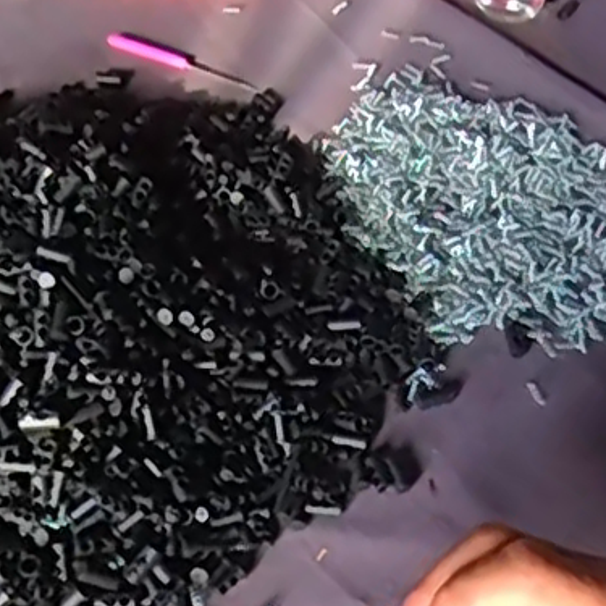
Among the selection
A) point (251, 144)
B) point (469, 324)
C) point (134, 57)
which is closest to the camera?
point (469, 324)

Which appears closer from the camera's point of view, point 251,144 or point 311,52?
point 251,144

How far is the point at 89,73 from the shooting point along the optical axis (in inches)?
25.02

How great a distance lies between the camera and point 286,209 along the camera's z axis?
0.540 m

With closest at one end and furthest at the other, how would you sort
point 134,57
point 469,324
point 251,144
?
point 469,324
point 251,144
point 134,57

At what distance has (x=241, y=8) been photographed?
684mm

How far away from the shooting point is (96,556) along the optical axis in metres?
0.409

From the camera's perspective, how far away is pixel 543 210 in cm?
56.5

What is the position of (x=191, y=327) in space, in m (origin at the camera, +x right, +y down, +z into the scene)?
(-0.056, 0.012, 0.465)

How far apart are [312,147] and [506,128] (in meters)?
0.132

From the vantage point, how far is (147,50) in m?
0.651

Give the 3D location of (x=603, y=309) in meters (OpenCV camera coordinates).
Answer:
(0.176, 0.004, 0.517)

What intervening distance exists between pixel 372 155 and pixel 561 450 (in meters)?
0.227

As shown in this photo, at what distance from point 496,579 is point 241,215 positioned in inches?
12.94

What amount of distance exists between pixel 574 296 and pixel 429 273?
0.088 meters

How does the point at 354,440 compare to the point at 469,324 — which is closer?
the point at 354,440

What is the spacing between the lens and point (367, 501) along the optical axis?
447mm

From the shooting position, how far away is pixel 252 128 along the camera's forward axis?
1.977 ft

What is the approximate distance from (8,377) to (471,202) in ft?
0.957

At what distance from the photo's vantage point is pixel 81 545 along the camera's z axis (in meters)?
0.409

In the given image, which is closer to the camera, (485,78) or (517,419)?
(517,419)

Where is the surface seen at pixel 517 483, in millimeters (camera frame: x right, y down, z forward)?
(110, 93, 455)

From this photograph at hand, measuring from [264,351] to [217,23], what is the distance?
31.2 centimetres
